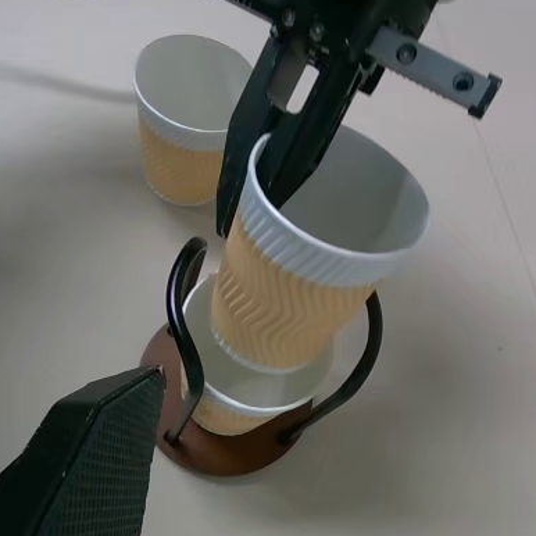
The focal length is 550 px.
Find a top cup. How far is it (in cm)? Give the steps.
Location: (190, 79)
Edge pixels: (156, 194), (202, 38)
Size in the image = √((202 - 156)² + (194 - 38)²) = 163 px
Physical size ≈ 10.0 cm
Distance from the camera = focal length · physical size / size in the image = 550 · 10.0 / 163 = 33.7 cm
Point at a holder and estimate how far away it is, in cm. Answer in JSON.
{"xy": [206, 453], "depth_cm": 30.9}
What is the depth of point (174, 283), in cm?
21.5
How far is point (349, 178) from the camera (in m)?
0.213
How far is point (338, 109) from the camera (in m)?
0.189
